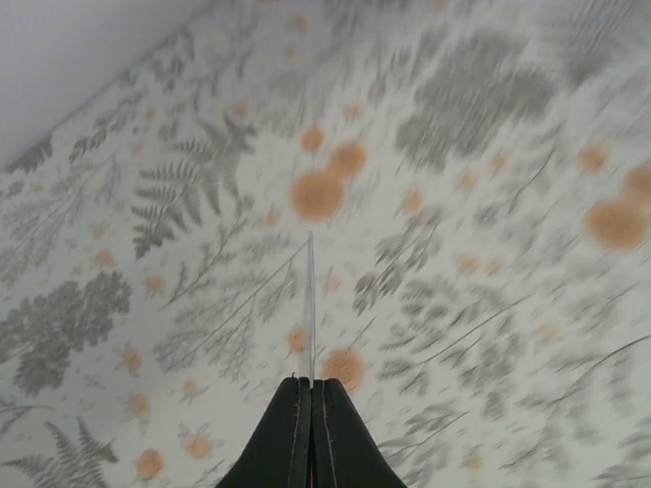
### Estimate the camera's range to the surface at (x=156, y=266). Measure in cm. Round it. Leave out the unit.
36

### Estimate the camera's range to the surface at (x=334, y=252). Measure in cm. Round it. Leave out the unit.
35

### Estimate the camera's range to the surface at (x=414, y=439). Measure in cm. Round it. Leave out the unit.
29

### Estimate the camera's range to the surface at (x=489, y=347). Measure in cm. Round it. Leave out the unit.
30

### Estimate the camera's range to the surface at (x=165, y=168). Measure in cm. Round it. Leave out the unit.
40

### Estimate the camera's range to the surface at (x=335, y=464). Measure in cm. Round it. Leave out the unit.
6

